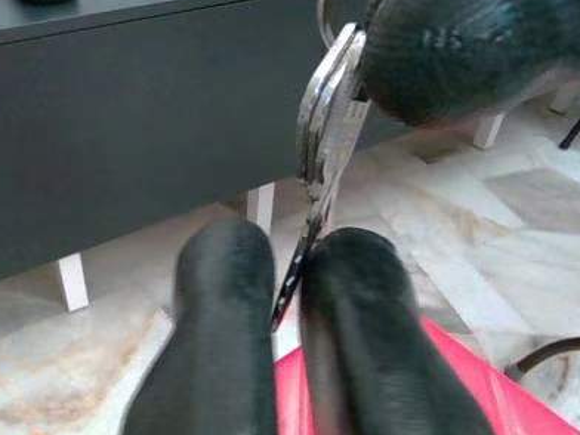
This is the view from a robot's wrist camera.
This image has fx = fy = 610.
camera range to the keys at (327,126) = 98 millimetres
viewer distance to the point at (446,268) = 1239 millimetres
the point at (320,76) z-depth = 95 millimetres
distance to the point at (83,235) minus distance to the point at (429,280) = -368 millimetres
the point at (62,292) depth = 1023 millimetres
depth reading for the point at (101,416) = 891 millimetres
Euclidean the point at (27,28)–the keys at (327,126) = 641 millimetres
